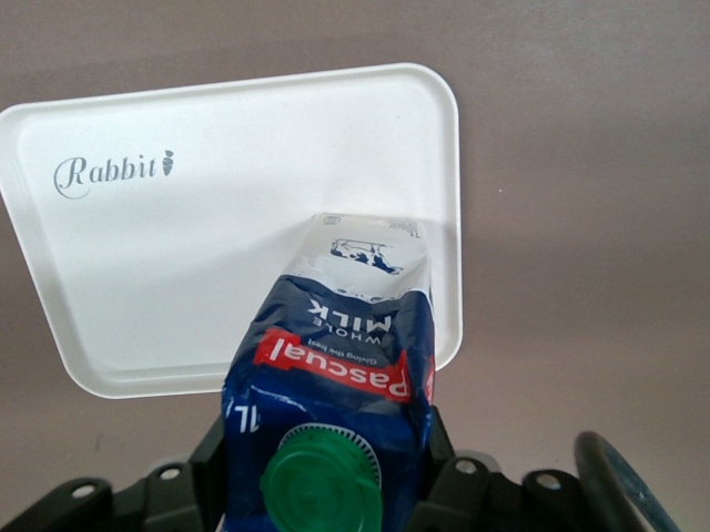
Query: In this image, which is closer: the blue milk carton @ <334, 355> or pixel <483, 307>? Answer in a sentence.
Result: It looks like the blue milk carton @ <334, 355> is nearer.
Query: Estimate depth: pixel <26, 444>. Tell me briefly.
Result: Maybe 370 mm.
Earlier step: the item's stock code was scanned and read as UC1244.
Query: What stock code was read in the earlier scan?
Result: The stock code was read as UC1244.
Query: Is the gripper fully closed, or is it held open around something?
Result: held open around something
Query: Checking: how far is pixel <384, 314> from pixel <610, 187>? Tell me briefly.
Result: Roughly 215 mm.
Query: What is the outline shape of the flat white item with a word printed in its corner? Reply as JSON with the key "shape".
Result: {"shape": "rounded rectangle"}
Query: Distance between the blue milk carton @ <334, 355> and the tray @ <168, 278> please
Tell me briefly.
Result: Around 219 mm.
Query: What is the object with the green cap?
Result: a milk carton
